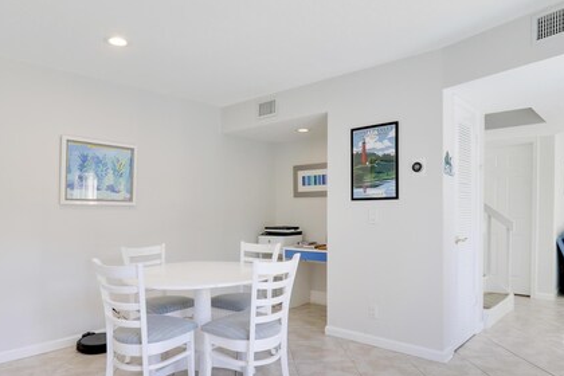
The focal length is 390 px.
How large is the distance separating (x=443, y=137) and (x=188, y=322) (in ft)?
7.59

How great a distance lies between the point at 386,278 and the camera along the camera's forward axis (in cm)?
333

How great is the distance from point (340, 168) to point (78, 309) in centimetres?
268

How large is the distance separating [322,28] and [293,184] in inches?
102

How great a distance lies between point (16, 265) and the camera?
3.05 metres

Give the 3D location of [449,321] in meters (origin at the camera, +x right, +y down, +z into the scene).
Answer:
(1.33, 1.07, 3.12)

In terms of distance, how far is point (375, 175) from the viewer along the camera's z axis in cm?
344

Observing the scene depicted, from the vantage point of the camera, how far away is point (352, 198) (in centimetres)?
357

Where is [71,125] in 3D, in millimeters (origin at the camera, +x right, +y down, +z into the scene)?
(-1852, -541, 3442)

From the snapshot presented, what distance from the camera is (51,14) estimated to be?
8.19 feet

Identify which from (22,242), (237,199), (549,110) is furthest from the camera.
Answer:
(237,199)

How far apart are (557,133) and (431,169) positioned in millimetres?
3173

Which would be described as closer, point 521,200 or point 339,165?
point 339,165

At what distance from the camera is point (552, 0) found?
8.11 ft

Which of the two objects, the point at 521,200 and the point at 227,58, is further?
the point at 521,200

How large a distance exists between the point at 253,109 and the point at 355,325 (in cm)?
247

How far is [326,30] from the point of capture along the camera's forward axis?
280cm

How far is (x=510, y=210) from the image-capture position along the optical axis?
219 inches

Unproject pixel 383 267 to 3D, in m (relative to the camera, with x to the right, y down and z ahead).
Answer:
(0.86, 0.69, 3.35)

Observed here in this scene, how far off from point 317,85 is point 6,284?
10.4 ft

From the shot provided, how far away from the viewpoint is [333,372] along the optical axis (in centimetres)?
277

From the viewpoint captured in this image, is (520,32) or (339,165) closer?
(520,32)

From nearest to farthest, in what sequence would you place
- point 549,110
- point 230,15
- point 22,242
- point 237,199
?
point 230,15
point 22,242
point 549,110
point 237,199
